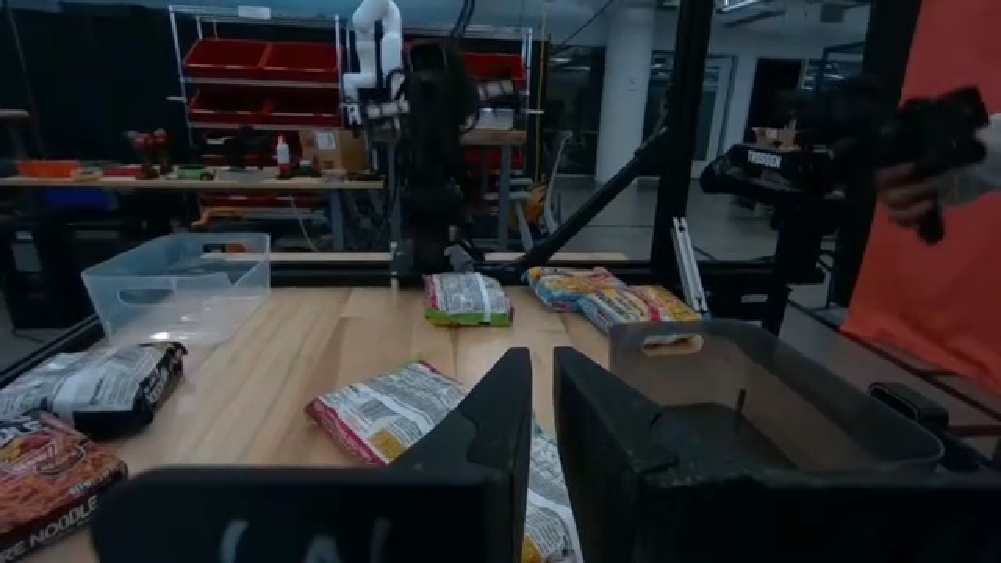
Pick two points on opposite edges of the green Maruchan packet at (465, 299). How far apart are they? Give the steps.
Physical size ≈ 10.5 cm
Edge pixels: (426, 299), (509, 299)
Size in the image = 509 − 426 = 83 px
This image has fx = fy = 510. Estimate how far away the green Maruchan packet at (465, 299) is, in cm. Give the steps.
Depth = focal length × physical size / size in the image = 510 × 10.5 / 83 = 64.5 cm
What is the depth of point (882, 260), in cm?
311.9
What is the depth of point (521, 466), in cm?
6.9
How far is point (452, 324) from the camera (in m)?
0.627
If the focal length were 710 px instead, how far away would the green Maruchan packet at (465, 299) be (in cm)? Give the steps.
Depth = focal length × physical size / size in the image = 710 × 10.5 / 83 = 89.8 cm
